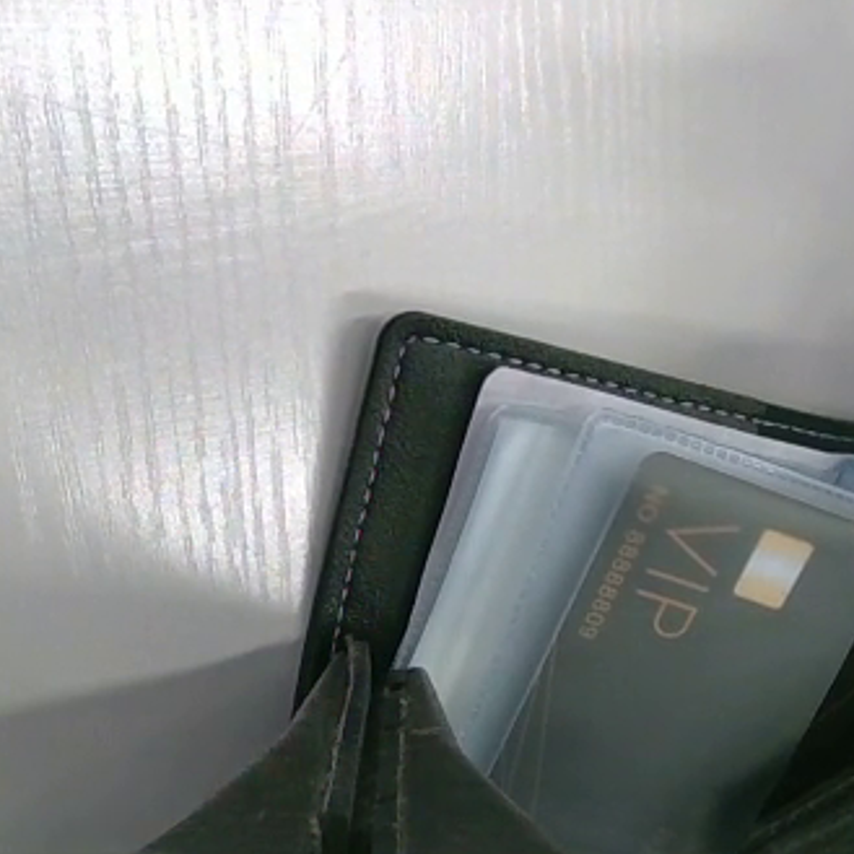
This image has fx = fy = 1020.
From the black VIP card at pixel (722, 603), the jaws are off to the left as seen in the photo.
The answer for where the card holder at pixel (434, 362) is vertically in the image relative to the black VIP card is up.
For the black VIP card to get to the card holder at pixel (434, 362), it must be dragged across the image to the left.
